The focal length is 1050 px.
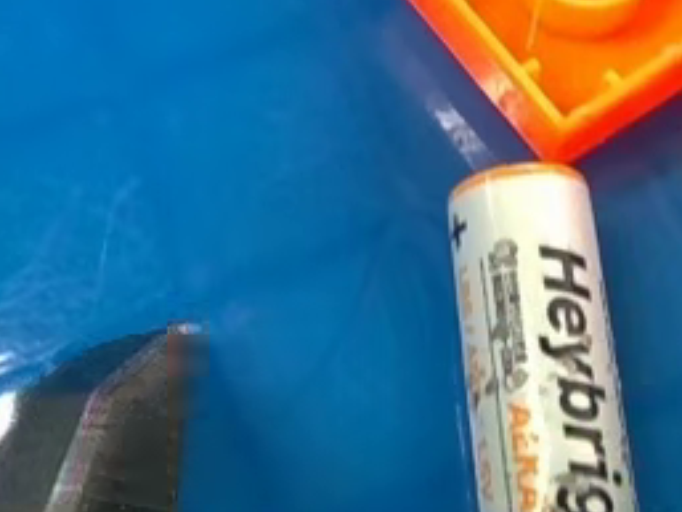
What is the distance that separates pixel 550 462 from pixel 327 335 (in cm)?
2.8

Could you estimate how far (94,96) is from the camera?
118 millimetres

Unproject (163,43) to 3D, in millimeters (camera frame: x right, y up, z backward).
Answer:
(-20, 24, -121)

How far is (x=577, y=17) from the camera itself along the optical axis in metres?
0.108

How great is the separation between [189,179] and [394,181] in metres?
0.022

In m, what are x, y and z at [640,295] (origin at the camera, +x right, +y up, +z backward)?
(0.031, -0.004, -0.109)

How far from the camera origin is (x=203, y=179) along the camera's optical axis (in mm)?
115

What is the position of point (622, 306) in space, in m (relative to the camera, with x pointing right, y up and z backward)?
(0.029, -0.005, -0.108)

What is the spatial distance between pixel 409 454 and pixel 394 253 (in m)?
0.021

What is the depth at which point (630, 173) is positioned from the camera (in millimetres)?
112

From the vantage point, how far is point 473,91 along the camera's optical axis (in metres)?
0.115

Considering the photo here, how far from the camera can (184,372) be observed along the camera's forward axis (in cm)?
10.2

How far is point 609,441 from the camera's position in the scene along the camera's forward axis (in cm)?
9.3

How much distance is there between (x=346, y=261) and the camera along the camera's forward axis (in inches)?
4.36

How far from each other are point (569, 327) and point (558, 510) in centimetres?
1.6

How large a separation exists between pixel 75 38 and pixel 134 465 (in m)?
0.062

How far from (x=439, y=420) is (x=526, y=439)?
0.58 inches

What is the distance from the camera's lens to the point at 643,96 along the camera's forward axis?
104 mm
